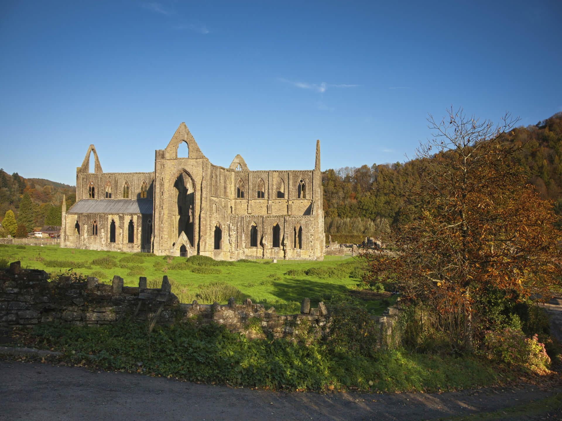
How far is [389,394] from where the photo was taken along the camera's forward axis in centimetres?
893

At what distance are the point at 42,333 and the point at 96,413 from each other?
3438 mm

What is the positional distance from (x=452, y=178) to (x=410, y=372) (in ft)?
19.0

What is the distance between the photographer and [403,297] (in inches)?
529

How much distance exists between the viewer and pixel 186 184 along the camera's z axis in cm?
4744

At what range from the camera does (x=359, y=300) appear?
1797cm

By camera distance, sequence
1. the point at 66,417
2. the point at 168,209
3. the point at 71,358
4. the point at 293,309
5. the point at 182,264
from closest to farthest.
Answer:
the point at 66,417 < the point at 71,358 < the point at 293,309 < the point at 182,264 < the point at 168,209

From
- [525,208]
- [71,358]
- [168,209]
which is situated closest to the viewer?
[71,358]

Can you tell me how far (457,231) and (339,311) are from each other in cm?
429

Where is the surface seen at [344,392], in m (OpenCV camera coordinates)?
(1.32, 3.83, 8.68)

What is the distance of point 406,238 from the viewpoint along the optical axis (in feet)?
42.9

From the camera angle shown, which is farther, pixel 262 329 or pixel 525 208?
pixel 525 208

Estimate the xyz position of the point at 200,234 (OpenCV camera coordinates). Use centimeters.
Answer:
(-814, 243, 4159)

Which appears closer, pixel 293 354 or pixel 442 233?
pixel 293 354

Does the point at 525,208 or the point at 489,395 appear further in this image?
the point at 525,208

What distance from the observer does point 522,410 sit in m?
8.25

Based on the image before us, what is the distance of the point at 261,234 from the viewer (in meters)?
46.4

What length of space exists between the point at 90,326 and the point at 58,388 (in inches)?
92.5

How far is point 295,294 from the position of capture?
19594 millimetres

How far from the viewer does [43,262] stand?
84.6 ft

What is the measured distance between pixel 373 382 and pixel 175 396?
14.1 feet

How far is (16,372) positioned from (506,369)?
11291 millimetres

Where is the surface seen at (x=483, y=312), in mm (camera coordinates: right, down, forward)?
(6424, 3219, 13094)
